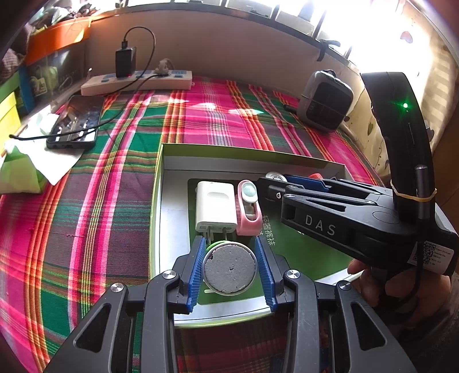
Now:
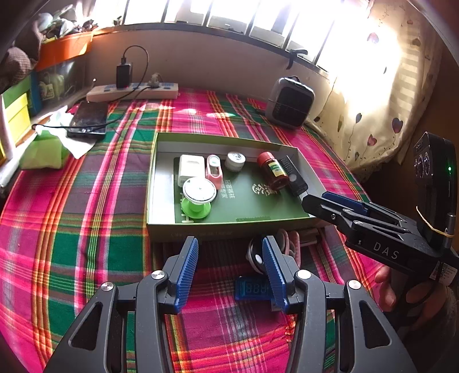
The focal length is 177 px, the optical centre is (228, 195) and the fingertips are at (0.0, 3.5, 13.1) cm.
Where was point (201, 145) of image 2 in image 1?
[227, 161]
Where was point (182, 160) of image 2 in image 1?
[201, 190]
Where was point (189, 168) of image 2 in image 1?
[213, 206]
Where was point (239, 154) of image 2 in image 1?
[279, 176]
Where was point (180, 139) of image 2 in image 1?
[196, 152]
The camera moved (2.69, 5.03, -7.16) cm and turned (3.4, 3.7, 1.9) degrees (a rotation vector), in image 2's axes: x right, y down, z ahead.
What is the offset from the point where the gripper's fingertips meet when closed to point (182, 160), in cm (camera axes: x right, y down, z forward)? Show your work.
Same point in image 1: (201, 190)
Lens distortion: small
Without the rotation = (201, 190) rotated by (-3.4, -3.7, -1.9) degrees = (189, 202)
Shift in y = 202 − 160 = 42 px
Pixels from centre = 202 − 195 = 7 px
Depth = (focal length × move down − pixels from centre × move ahead) ÷ shift = (177 × 5.03 − 7 × (-7.16)) ÷ 42 = (890.31 − (-50.12)) ÷ 42 = 940.43 ÷ 42 = 22.4 cm
Right of the camera ≈ -6.2 cm
Down from the camera ≈ -4.6 cm
Offset = (right, down, depth) − fingertips = (-6.2, -4.6, 22.4) − (0.0, 3.5, 13.1) = (-6.2, -8.1, 9.3) cm
Would the fingertips close on that exact spot? no
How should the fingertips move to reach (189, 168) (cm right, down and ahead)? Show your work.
Same point in image 1: (213, 206)
Lens distortion: small
Without the rotation = (213, 206) rotated by (-3.4, -3.7, -1.9) degrees = (202, 217)
Shift in y = 217 − 168 = 49 px
Pixels from centre = 217 − 195 = 22 px
Depth = (focal length × move down − pixels from centre × move ahead) ÷ shift = (177 × 5.03 − 22 × (-7.16)) ÷ 49 = (890.31 − (-157.52)) ÷ 49 = 1047.83 ÷ 49 = 21.4 cm
Right of the camera ≈ -4.9 cm
Down from the camera ≈ -3.3 cm
Offset = (right, down, depth) − fingertips = (-4.9, -3.3, 21.4) − (0.0, 3.5, 13.1) = (-4.9, -6.8, 8.3) cm
Would the fingertips close on that exact spot? no
